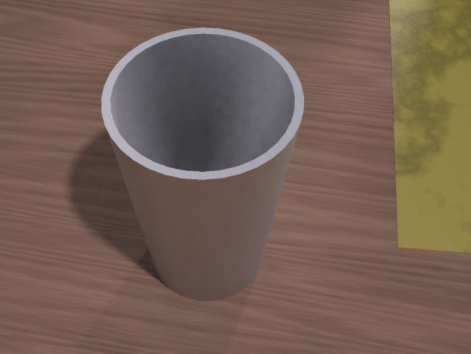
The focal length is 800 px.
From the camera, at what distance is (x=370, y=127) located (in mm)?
388

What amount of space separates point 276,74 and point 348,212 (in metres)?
0.10

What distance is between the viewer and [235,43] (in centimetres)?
28.5

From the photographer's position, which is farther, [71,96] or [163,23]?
[163,23]

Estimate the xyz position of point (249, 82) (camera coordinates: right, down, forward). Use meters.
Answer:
(0.005, -0.035, 0.295)

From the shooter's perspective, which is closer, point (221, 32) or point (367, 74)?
point (221, 32)

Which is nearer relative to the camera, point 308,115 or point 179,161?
point 179,161

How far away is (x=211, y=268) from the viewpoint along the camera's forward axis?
0.995 ft

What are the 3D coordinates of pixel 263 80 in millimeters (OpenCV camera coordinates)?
(10, -35, 289)

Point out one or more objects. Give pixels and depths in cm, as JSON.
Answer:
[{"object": "cup", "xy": [204, 127], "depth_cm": 31.9}]

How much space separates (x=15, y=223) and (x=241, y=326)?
0.11 metres

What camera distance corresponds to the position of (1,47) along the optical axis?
41.7 centimetres

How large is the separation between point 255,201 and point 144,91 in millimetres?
60

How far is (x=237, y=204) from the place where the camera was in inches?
10.42

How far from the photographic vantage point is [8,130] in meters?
0.38

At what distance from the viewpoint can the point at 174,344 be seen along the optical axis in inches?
12.59

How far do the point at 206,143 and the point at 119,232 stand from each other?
60 millimetres

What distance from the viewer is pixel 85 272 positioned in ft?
1.11
